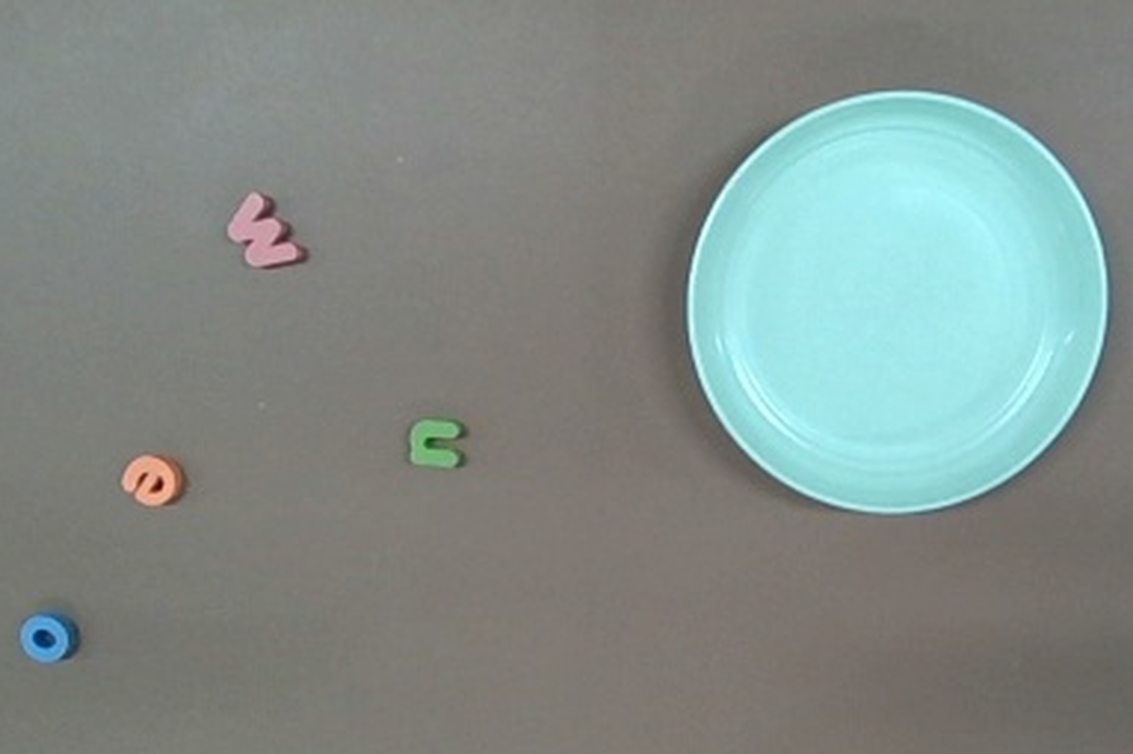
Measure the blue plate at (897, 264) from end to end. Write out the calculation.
Actual size: about 19.8 cm
Opposite edges: (897, 93), (897, 513)
Apparent size = 513 - 93 = 420 px
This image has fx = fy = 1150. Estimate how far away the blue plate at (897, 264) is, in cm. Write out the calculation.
Depth = focal length * actual size / apparent size = 1150 * 19.8 / 420 = 54.2 cm
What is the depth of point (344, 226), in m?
0.556
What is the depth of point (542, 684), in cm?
60.1
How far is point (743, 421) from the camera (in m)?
0.556
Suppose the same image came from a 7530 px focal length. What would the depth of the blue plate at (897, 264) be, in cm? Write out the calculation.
Depth = focal length * actual size / apparent size = 7530 * 19.8 / 420 = 355.0 cm
